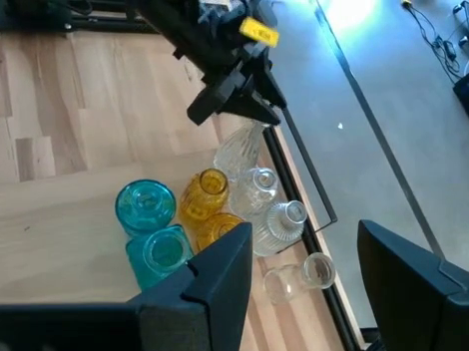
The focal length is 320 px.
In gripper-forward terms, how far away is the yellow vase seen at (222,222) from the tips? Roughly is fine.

About 0.26 metres along the axis.

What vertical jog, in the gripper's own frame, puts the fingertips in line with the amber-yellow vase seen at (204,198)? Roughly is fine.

Go 0.11 metres down.

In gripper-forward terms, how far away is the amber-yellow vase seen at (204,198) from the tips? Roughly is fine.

About 0.28 metres along the axis.

